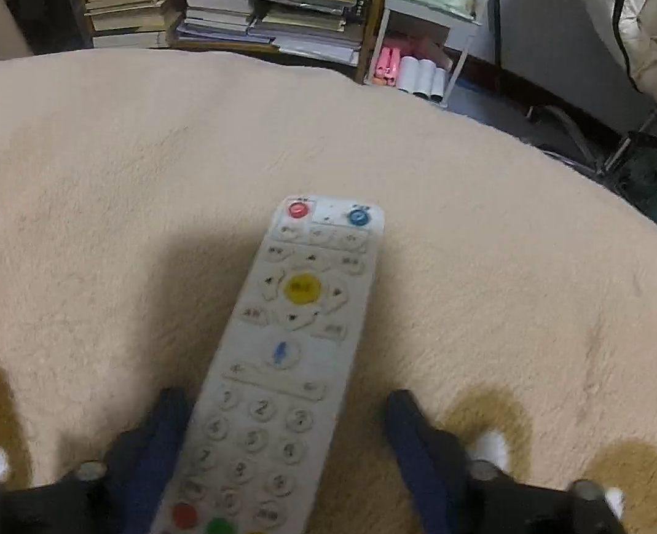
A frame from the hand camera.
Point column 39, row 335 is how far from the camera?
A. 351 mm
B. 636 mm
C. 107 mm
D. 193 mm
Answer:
C
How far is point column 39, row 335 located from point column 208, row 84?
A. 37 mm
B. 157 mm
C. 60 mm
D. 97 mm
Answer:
B
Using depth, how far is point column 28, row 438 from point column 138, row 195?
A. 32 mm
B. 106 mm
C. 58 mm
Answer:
B
